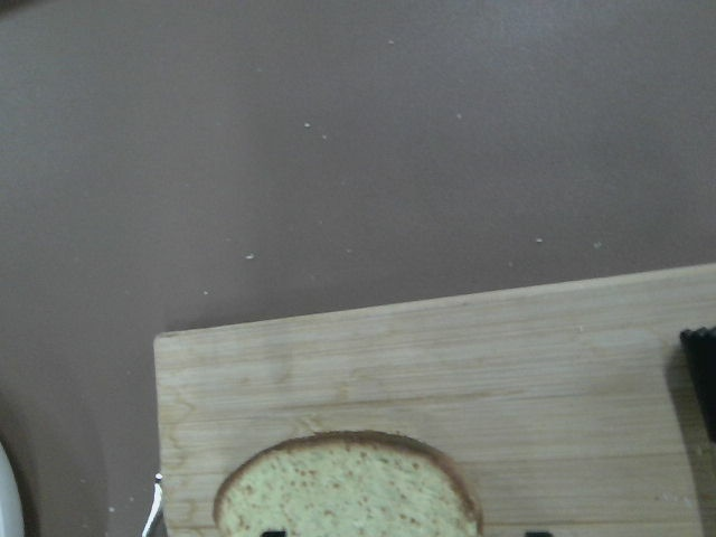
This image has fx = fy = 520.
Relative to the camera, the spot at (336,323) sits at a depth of 22.2 centimetres.
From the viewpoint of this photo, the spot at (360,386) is 21.6 centimetres away.
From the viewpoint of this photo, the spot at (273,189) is 25.5 centimetres away.
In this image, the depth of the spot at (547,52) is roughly 22.7 centimetres.
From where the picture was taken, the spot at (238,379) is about 23.0 centimetres away.
